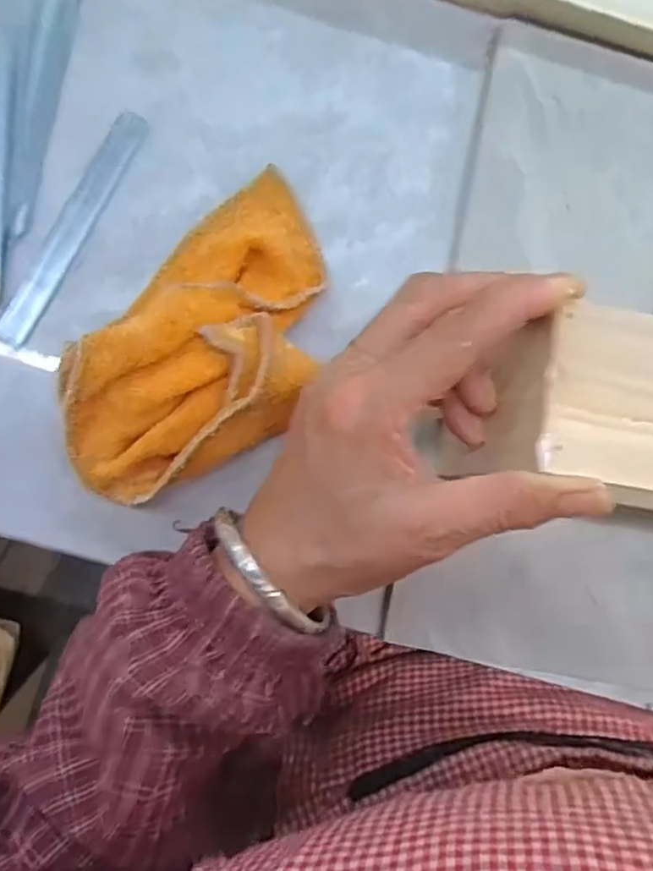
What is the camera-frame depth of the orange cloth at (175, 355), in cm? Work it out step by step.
Edges: (77, 477), (318, 246)
Actual span across the line of sight ≈ 14.2 cm
Apparent span = √((318 - 77)² + (477 - 246)²) = 334 px
Focal length ≈ 680 px
Distance = focal length · actual span / apparent span = 680 · 14.2 / 334 = 28.9 cm
